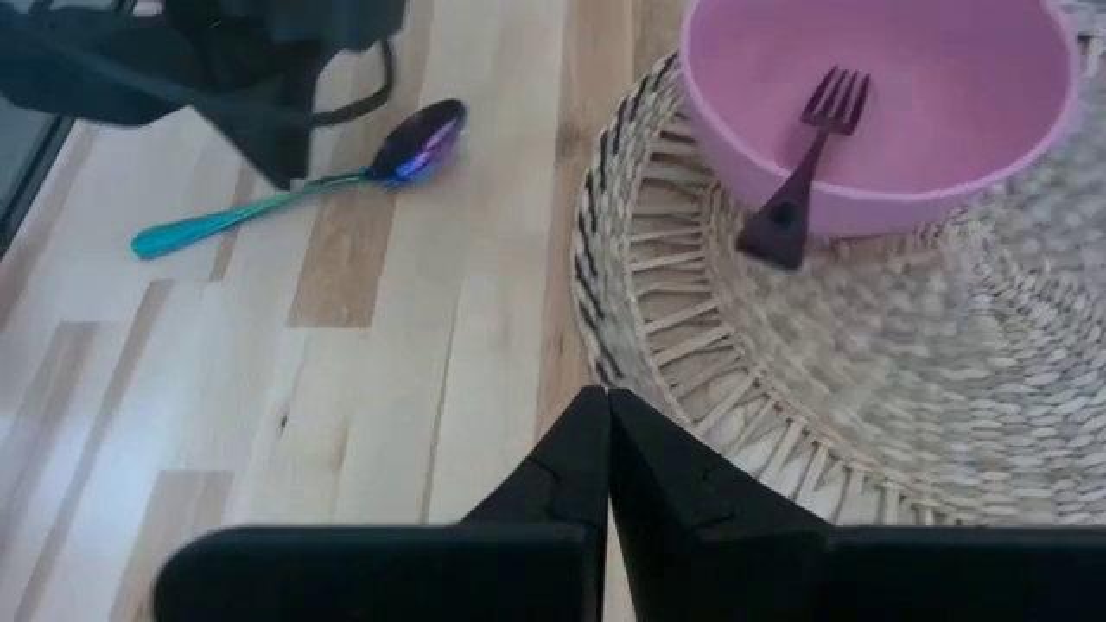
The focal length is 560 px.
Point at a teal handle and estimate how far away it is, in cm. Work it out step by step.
Pixel: (163, 239)
Opposite edges: (134, 248), (354, 175)
Span in pixels = √((354 − 134)² + (248 − 175)²) = 232 px
Real span ≈ 13.1 cm
Depth = focal length × real span / span in pixels = 560 × 13.1 / 232 = 31.6 cm
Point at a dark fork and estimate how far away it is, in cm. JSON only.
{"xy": [773, 235], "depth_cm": 16.1}
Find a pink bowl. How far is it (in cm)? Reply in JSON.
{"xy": [970, 61], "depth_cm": 25.3}
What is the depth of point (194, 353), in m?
0.289
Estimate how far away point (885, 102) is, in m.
0.281
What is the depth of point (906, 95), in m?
0.276
